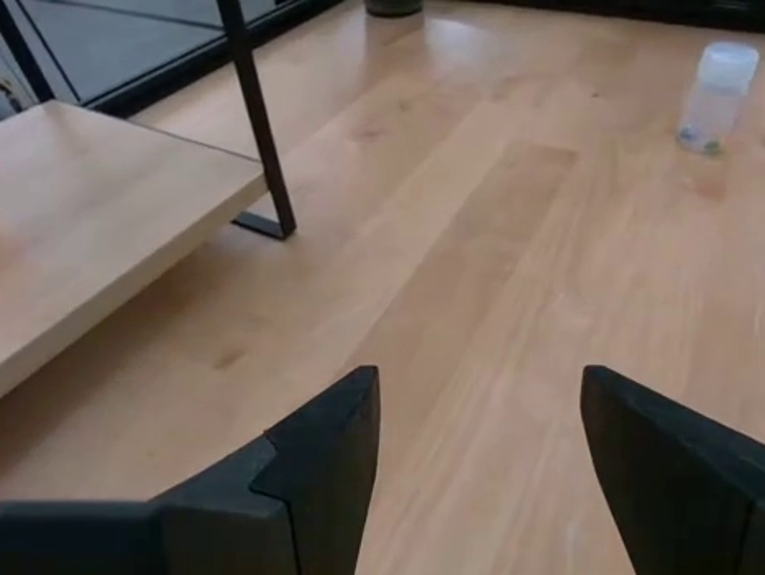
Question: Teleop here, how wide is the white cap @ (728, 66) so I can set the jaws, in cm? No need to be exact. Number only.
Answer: 3

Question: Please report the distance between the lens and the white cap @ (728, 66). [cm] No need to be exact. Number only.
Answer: 32

